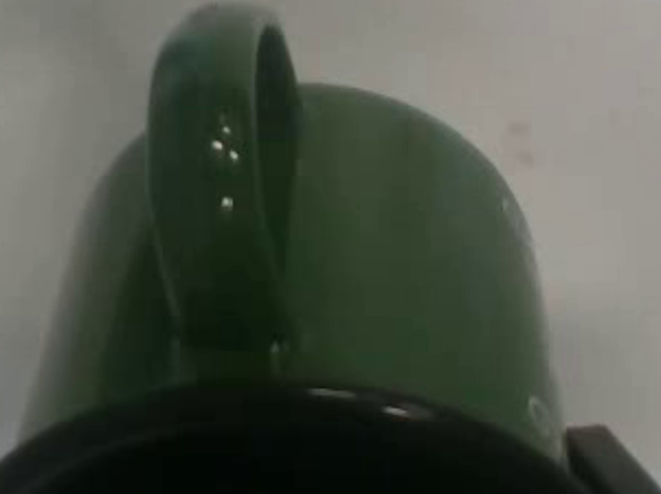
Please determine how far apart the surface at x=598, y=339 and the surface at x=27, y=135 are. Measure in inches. about 5.1 in
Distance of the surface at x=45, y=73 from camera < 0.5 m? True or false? true
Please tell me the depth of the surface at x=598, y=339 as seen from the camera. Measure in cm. about 28.9 cm
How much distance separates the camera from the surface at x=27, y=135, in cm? about 27.7 cm
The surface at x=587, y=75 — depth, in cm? about 26.7 cm
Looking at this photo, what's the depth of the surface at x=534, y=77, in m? about 0.268 m
